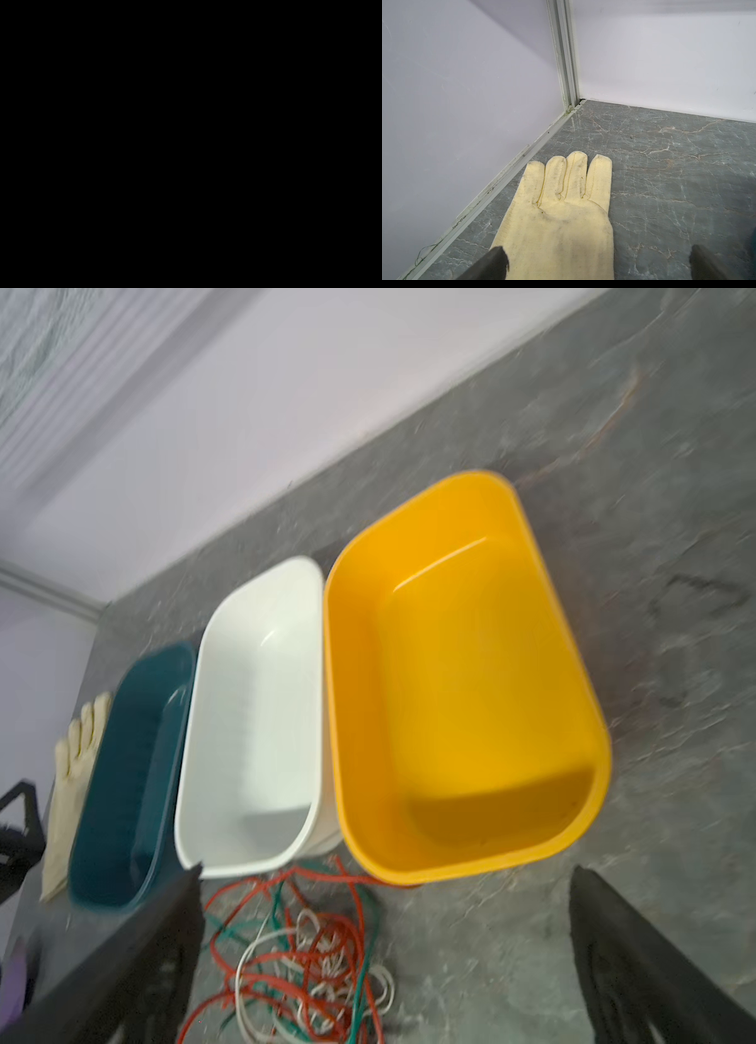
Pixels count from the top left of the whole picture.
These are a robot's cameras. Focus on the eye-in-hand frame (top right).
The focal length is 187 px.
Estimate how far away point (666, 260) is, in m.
0.190
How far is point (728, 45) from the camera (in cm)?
33.5
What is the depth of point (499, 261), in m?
0.090
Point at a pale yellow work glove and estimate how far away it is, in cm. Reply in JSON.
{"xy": [561, 232], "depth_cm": 21.0}
